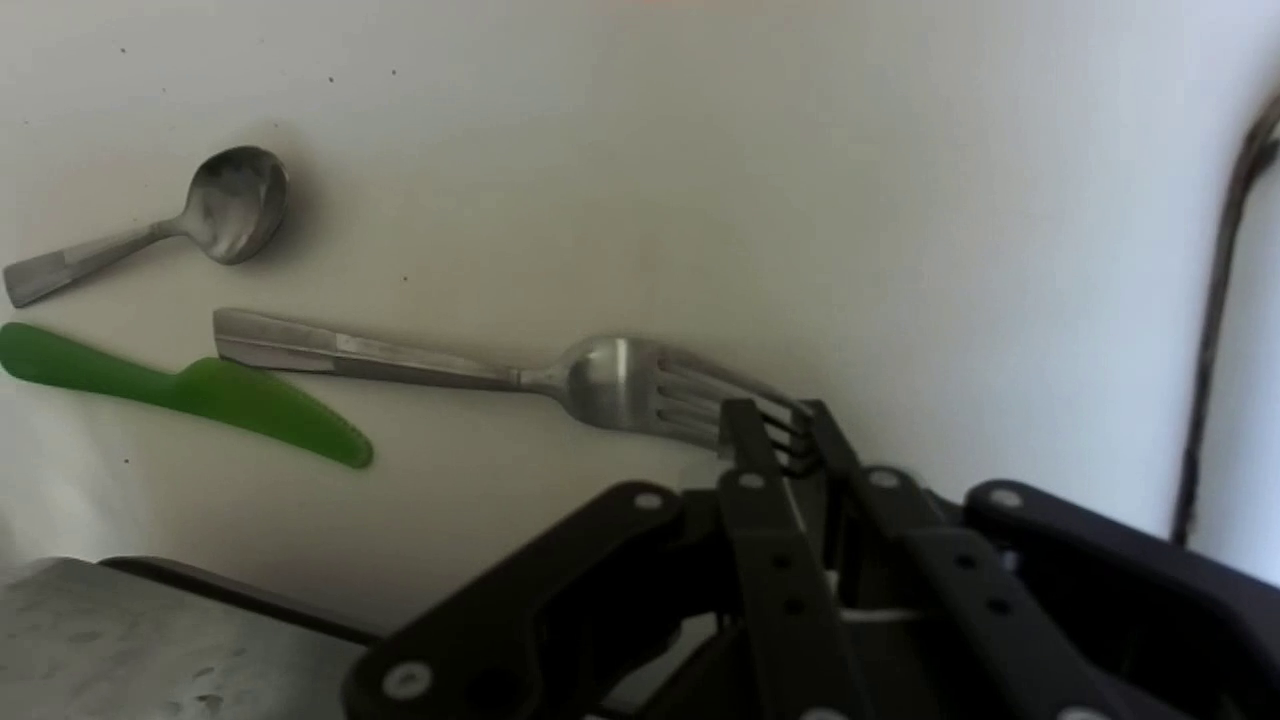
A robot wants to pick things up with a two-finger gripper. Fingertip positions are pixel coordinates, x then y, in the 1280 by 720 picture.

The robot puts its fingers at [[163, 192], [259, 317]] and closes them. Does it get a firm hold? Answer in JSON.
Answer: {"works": false, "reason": "slips"}

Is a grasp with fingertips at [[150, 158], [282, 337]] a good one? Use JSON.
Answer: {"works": false, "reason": "slips"}

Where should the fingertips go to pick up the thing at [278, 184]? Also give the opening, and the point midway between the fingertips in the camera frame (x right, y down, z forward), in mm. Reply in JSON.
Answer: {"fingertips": [[197, 138], [296, 271]], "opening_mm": 55, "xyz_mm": [-127, -51, 234]}

